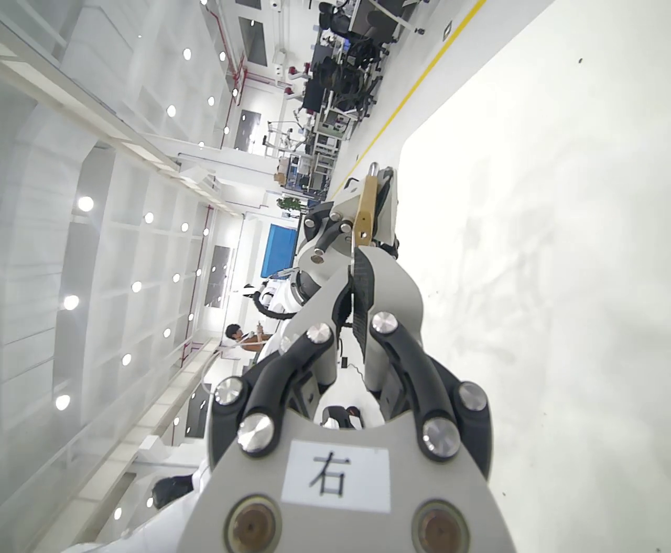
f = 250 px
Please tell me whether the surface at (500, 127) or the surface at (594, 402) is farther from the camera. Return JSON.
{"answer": "surface at (500, 127)"}

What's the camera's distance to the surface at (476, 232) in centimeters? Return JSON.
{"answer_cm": 32.0}

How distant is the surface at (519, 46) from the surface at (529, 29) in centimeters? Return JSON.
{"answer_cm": 2.0}

